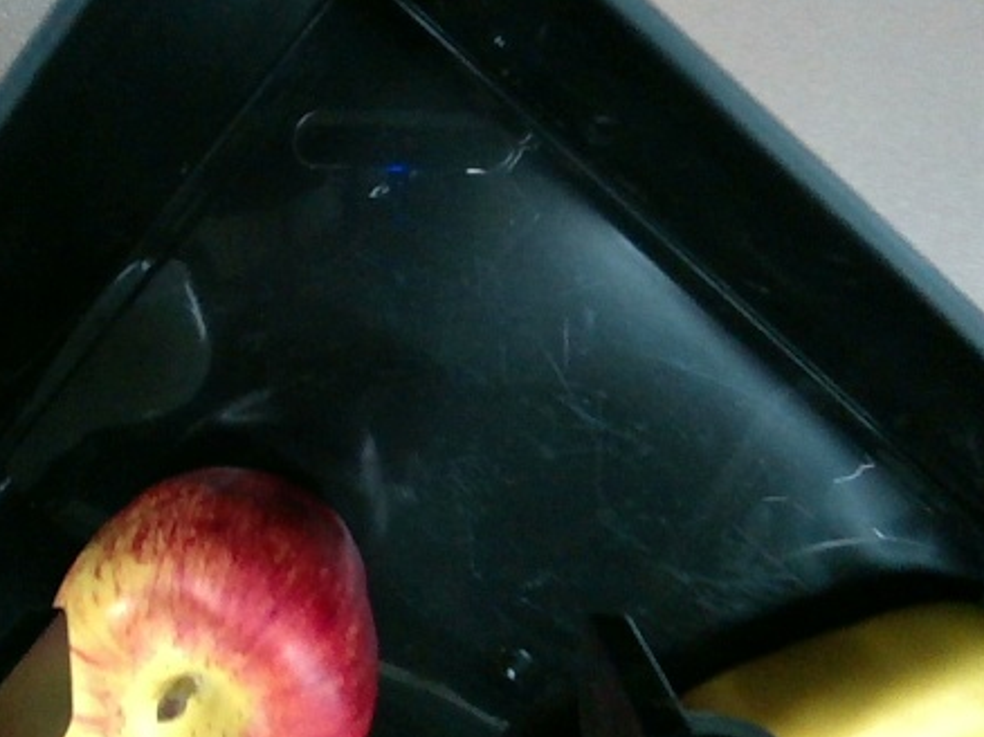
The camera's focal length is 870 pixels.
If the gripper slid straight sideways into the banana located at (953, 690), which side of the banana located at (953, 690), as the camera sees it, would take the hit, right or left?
Left
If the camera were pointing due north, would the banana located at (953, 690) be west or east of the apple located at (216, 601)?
East
